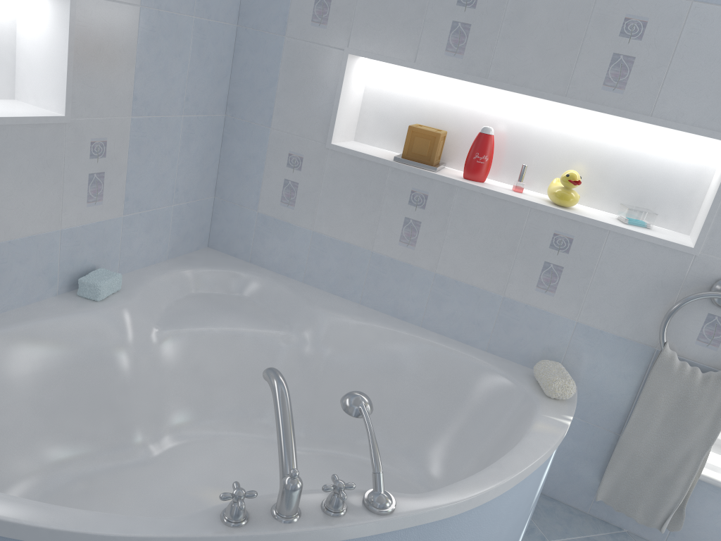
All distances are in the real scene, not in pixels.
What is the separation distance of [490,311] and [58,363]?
4.56ft

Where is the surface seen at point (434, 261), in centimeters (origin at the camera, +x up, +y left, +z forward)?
(3, -26, 223)

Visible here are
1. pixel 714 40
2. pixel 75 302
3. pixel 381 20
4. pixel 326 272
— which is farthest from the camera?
pixel 326 272

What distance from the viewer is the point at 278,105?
7.66 feet

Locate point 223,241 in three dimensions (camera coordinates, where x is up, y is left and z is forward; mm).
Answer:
(121, 566, 2582)

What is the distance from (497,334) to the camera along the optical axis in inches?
86.4

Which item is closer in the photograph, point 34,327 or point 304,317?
point 34,327

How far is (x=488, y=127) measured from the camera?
2110 millimetres

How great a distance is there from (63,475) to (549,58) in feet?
6.26

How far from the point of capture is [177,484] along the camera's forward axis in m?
1.89

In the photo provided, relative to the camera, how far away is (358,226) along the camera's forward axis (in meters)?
2.32

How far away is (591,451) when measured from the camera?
2155 mm

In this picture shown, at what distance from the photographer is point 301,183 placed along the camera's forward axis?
2372mm

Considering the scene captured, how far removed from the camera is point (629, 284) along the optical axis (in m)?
1.98

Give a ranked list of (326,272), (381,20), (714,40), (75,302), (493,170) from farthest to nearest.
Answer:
(326,272), (493,170), (381,20), (75,302), (714,40)

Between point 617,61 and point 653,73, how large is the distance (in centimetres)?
11

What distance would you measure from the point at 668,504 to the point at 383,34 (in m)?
1.80

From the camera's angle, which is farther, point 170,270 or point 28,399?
point 170,270

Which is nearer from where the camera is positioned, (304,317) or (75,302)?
(75,302)

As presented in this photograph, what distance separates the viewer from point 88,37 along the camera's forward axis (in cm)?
175

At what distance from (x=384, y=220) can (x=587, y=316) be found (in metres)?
0.77

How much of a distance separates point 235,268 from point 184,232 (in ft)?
0.79

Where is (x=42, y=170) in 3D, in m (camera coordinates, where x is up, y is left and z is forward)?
(0.28, 0.89, 1.75)
